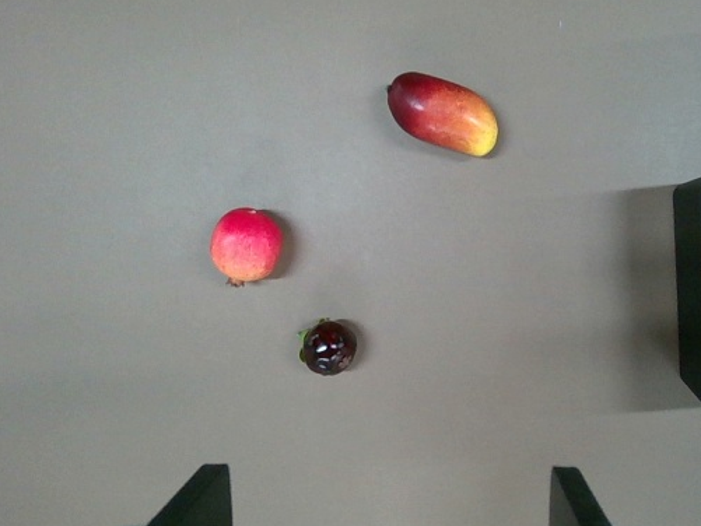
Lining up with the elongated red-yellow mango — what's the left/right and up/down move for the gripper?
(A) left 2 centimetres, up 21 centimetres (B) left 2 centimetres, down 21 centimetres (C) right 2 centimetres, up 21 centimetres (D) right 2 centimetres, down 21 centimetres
C
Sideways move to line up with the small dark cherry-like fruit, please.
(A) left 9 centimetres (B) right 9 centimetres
A
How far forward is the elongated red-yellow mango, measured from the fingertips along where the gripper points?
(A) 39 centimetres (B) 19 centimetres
A
